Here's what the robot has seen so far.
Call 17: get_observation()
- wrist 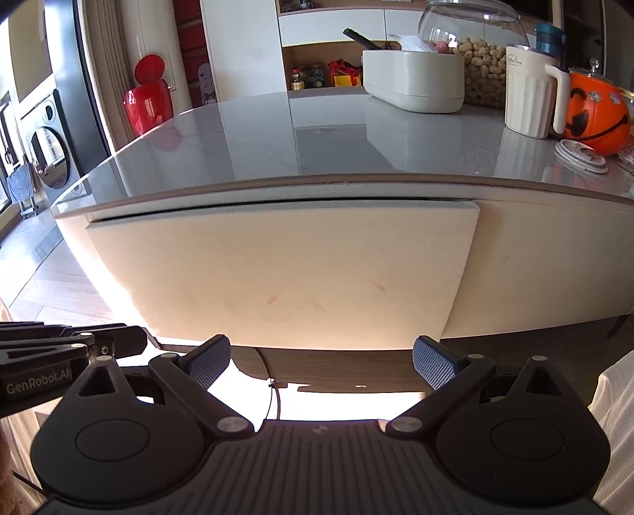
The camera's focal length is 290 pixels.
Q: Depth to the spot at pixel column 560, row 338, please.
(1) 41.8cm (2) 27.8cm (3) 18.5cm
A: (1)
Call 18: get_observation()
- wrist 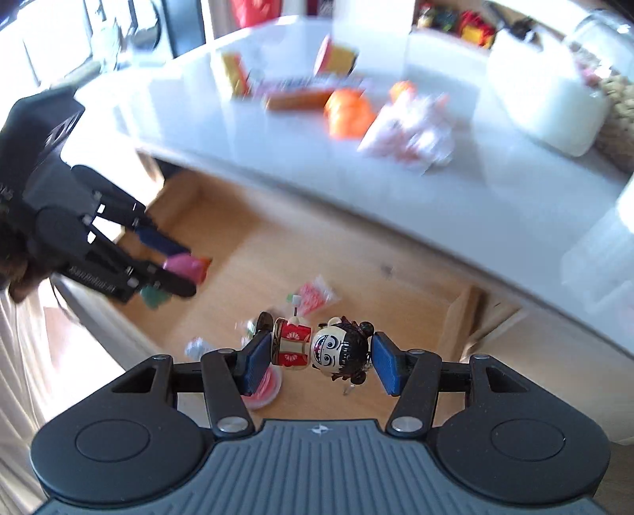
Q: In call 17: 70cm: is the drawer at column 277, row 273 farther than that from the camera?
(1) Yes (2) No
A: (2)
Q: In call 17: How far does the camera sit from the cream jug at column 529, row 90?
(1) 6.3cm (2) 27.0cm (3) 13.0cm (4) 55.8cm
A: (2)
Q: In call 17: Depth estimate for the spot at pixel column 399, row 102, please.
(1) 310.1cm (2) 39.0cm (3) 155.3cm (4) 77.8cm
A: (2)
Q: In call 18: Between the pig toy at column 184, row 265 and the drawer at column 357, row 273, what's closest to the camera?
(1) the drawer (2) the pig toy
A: (2)
